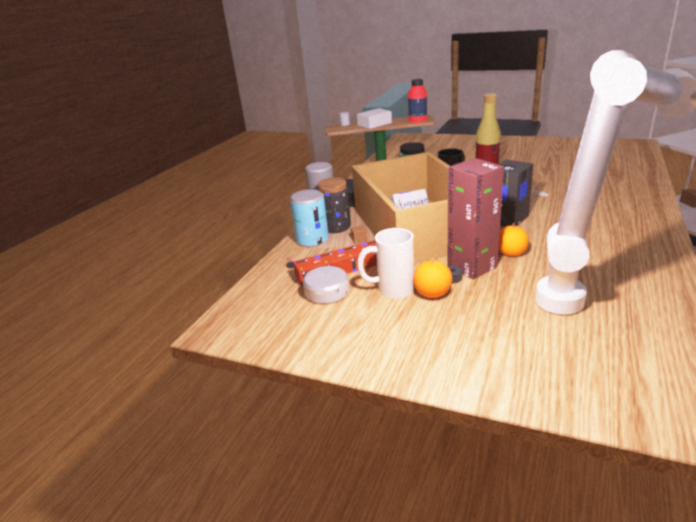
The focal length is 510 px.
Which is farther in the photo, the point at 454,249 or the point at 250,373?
the point at 454,249

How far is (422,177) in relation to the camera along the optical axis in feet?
4.19

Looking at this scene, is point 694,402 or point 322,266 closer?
point 694,402

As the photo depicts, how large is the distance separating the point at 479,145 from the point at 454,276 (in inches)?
19.59

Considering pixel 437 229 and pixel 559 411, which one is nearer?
pixel 559 411

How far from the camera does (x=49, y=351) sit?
1.92 m

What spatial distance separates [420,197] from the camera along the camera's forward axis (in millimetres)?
1169

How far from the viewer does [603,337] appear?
79.1cm

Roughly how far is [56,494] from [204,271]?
3.799 ft

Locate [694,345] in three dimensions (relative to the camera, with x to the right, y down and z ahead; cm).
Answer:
(51.4, 12.6, 75.6)

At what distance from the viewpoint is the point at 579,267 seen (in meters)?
0.80

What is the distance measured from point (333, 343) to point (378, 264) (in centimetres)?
17.3

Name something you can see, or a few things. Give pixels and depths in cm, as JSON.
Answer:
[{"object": "box", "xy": [516, 191], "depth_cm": 108.4}, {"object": "bottle", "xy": [418, 102], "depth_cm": 131.5}, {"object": "can", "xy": [309, 217], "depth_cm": 109.9}]

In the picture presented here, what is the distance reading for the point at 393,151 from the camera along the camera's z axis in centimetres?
167.3

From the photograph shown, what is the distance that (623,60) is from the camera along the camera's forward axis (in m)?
0.65

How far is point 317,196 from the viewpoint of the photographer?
110.2 centimetres

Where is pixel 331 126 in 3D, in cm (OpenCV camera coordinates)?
(-4.6, -36.4, 138.1)

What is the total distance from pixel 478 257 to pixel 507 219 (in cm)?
22.8
